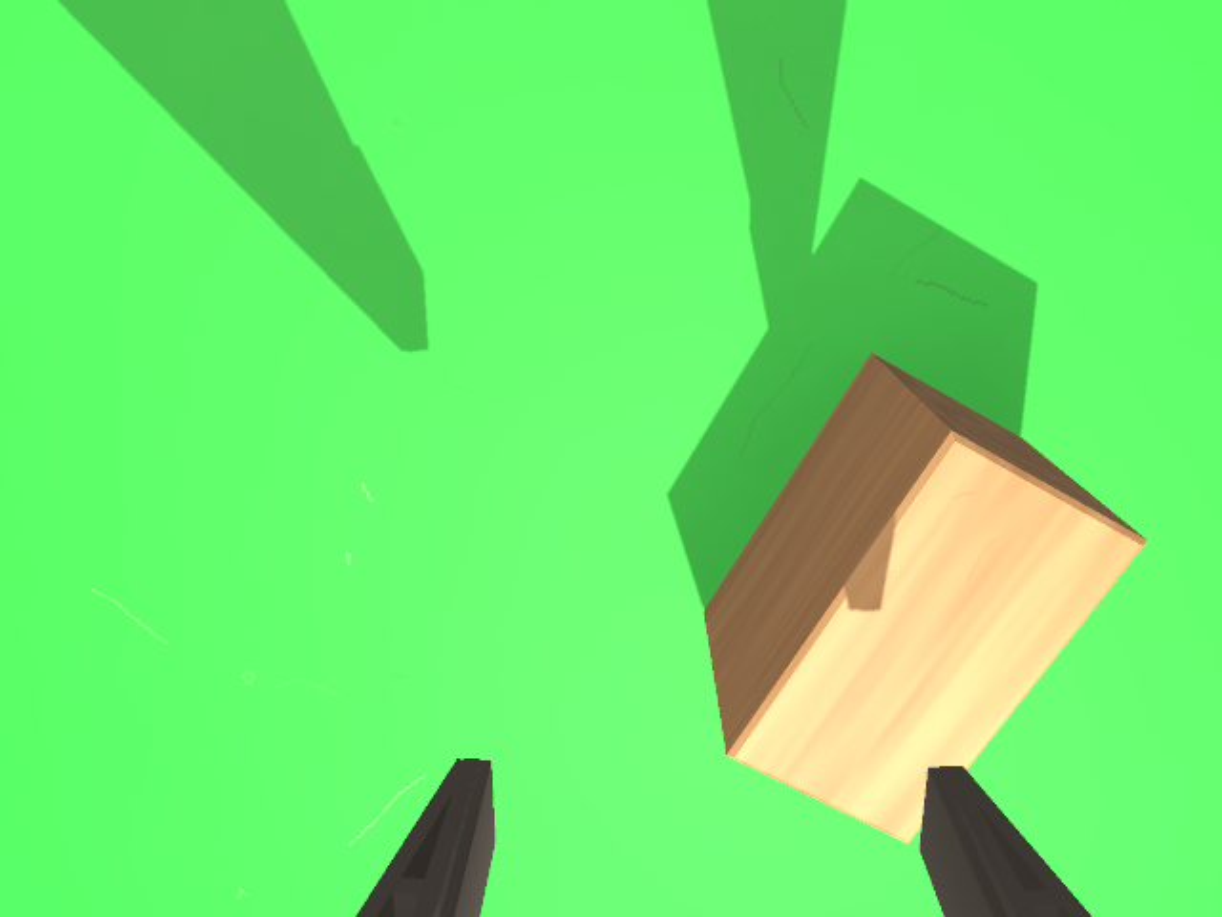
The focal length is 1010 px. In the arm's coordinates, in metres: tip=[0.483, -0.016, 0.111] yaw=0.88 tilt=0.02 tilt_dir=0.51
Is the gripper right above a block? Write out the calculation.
Block: at (902, 598)
Spot straight below the gripper: (675, 543)
Offset right in the image ≈ 0.039 m
Offset up in the image ≈ 0.017 m, ignoring height (the point only appears below the landing spot because of the viewpoint)
Image right, in the arm's axes = (cos(yaw), sin(yaw)) = (cos(0.88), sin(0.88)) = (0.637, 0.771)
Image up, in the arm's axes = (-sin(yaw), cos(yaw)) = (-0.771, 0.637)
Move = offset right × image right + offset up × image up = 0.039 × (0.637, 0.771) + 0.017 × (-0.771, 0.637) = (0.012, 0.041) m
New position = tip + move = (0.483, -0.016) + (0.012, 0.041) = (0.495, 0.025) m
Length of the move = √(0.012² + 0.041²) = 0.043 m
Lined up (within 0.02 m)? 0.043 ≥ 0.02, so no
